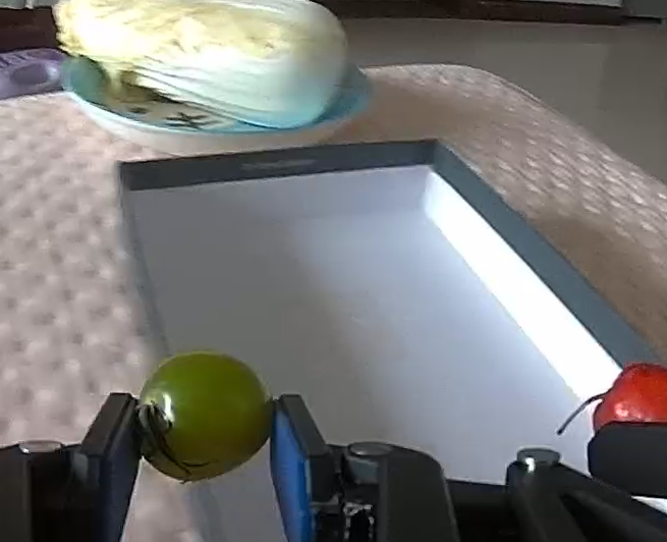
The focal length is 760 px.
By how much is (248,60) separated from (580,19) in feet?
9.53

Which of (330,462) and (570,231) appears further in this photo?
(570,231)

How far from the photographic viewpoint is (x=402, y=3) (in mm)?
2731

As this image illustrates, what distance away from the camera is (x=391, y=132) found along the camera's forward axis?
52.3 centimetres

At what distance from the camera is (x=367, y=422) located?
288mm

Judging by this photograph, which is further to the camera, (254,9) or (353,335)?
(254,9)

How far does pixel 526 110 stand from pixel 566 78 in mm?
1942

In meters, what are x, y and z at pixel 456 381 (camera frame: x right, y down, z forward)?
(0.052, 0.046, 0.314)

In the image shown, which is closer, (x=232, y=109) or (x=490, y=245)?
(x=490, y=245)

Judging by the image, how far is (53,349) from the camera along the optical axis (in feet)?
0.98

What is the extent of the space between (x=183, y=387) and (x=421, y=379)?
0.585 ft

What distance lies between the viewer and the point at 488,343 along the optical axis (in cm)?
33.8

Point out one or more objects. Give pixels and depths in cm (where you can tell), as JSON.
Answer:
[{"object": "green tomato", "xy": [206, 427], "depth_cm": 14.5}, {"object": "cabbage", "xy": [209, 64], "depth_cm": 45.7}, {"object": "grey box", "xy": [166, 309]}, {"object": "red fruit", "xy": [647, 396], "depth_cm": 19.5}]

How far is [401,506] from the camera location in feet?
0.31

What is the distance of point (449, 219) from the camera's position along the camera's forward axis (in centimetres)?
40.7

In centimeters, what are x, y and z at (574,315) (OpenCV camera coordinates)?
(10.4, 1.9, 31.6)

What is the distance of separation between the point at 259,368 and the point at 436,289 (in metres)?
0.11

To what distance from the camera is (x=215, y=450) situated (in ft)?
0.48
